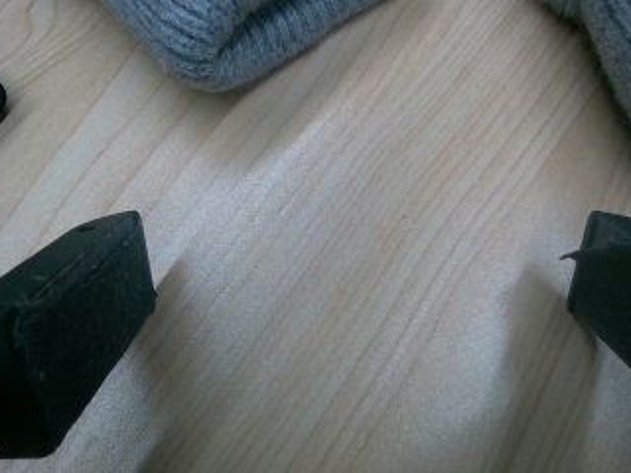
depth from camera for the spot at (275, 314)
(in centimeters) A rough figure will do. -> Depth: 9 cm.
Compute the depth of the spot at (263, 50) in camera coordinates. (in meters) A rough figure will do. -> Roughly 0.11 m.
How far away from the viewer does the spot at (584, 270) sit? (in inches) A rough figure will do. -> The spot at (584, 270) sits about 3 in away.
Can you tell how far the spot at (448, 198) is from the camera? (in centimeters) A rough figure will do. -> Around 10 cm.
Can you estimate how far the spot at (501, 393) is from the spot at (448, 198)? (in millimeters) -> Just about 46 mm.
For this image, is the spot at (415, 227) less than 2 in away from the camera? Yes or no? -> no
